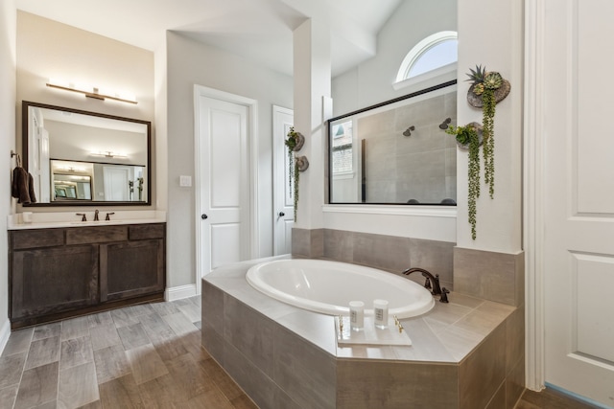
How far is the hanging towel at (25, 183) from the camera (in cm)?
229.9
